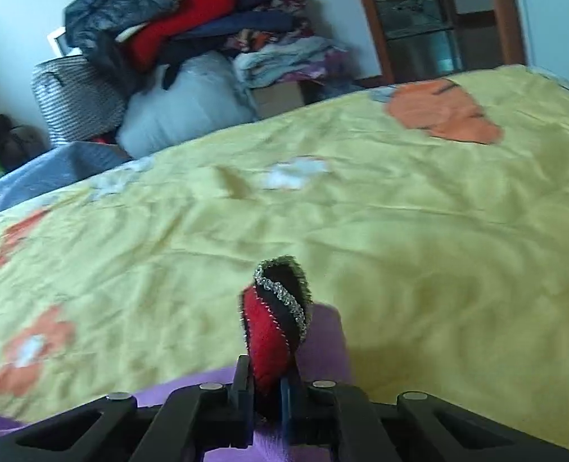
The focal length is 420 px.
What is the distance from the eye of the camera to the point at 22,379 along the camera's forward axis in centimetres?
25.9

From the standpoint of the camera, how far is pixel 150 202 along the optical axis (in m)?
0.427

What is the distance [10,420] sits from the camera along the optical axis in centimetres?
21.6

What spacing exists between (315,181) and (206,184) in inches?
4.84

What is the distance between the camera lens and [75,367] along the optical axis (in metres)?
0.249

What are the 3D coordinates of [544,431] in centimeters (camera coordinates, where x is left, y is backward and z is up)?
(-9.9, -12.3, -7.2)

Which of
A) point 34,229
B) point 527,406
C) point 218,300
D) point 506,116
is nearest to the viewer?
point 527,406

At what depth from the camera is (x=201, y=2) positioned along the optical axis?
157.0 centimetres

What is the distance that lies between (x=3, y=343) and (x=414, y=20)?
149.45 inches

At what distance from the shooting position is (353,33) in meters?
2.004

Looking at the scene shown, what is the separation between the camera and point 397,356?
7.02 inches

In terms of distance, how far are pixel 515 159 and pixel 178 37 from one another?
5.742 feet

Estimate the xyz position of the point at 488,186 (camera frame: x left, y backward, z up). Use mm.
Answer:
(-133, -251, 31)

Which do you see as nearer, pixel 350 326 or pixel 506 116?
pixel 350 326

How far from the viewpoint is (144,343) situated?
0.809 feet

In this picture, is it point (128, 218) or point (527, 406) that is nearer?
point (527, 406)

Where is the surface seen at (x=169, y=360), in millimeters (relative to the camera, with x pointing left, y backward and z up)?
(66, -227, -74)

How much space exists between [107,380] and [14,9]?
2.852 meters

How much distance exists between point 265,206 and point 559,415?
255 mm

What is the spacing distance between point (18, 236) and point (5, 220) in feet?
0.511

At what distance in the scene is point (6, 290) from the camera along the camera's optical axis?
1.308 feet

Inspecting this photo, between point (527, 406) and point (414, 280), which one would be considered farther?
point (414, 280)

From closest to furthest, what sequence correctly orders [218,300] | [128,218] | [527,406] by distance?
[527,406] → [218,300] → [128,218]
